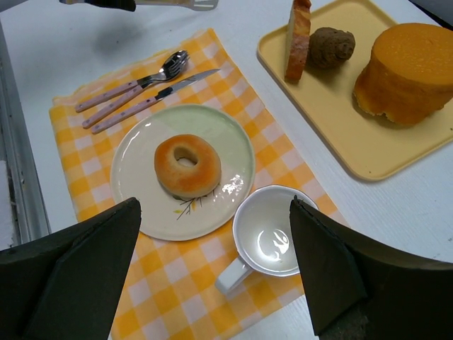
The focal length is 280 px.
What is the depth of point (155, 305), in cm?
33.5
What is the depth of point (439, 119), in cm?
39.2
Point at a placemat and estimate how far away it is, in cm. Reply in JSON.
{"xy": [177, 283], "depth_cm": 34.2}
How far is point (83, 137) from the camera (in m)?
0.446
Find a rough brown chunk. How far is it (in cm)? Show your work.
Location: (330, 47)
Edges: (326, 69), (335, 28)
Apparent span = sqrt((335 - 326)**2 + (69 - 28)**2) = 42 px
True span ~ 6.2 cm
Depth = focal length * true span / apparent span = 280 * 6.2 / 42 = 41.3 cm
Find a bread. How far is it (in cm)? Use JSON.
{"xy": [187, 166], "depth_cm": 37.9}
